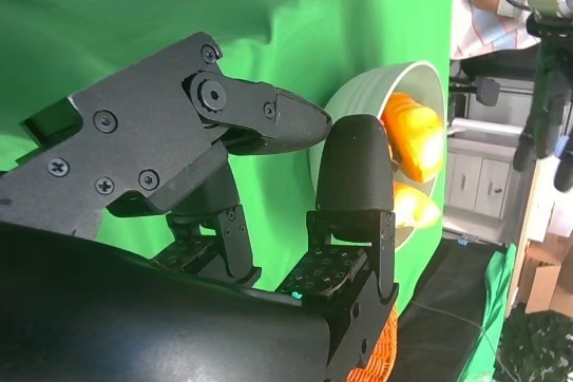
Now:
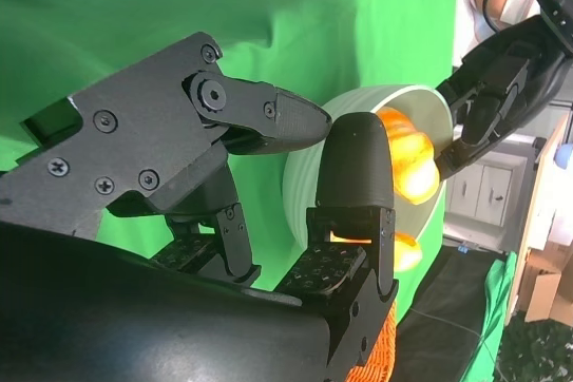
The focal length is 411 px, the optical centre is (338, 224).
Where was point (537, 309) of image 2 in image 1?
[537, 301]
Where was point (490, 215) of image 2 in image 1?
[489, 208]
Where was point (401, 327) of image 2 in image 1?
[402, 319]
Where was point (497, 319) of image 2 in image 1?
[497, 311]
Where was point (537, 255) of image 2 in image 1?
[537, 247]
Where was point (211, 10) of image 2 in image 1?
[211, 6]
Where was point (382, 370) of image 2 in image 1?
[384, 362]
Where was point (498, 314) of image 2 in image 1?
[498, 306]
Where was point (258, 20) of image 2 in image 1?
[256, 16]
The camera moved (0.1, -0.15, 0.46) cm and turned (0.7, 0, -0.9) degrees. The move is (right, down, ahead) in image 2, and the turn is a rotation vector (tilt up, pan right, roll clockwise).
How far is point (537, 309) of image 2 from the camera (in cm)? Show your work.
In image 1: (537, 301)
Lens distortion: small
Without the rotation = (537, 301) rotated by (-0.7, 0, 0.9) degrees = (536, 309)
Parallax in x = 536 − 537 = -1 px, too small to triangulate
Depth by eye ≈ 258.1 cm
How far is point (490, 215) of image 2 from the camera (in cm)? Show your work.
In image 1: (489, 208)
Lens distortion: small
Without the rotation = (489, 208) rotated by (-0.7, 0, 0.9) degrees = (489, 215)
Parallax in x = 489 − 490 = -1 px, too small to triangulate
Depth by eye ≈ 257.7 cm
